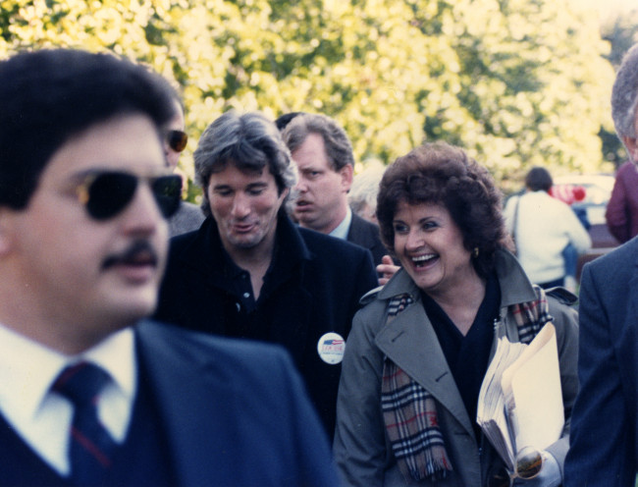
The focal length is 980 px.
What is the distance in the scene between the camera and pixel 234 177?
11.5 ft

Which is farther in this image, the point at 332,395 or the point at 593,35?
the point at 593,35

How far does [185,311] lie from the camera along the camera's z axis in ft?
11.4

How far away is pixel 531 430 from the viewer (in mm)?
3074

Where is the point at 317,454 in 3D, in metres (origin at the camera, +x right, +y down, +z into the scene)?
(0.00, 0.29, 1.36)

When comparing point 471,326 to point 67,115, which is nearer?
point 67,115

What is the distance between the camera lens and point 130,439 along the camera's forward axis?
1.15 metres

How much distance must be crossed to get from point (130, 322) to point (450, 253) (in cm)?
258

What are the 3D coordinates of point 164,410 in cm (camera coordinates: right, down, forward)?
(-19, 20, 119)

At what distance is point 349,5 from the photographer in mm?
10766

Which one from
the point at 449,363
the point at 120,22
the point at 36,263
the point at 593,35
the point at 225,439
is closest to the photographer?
the point at 36,263

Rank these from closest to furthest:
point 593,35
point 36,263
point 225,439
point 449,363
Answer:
point 36,263
point 225,439
point 449,363
point 593,35

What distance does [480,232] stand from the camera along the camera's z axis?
11.8 feet

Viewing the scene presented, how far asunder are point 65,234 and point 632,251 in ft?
6.35

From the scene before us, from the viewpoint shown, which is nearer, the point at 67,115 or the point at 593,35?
the point at 67,115

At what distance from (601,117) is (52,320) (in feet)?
50.3

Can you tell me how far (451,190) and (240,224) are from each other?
0.79 meters

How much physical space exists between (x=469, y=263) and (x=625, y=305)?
3.60 ft

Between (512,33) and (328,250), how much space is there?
37.1 feet

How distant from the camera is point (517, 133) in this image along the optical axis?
1502cm

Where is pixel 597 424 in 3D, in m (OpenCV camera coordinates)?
(0.75, 0.49, 2.62)

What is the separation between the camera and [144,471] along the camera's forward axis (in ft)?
3.80

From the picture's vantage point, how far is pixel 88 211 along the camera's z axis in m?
1.04
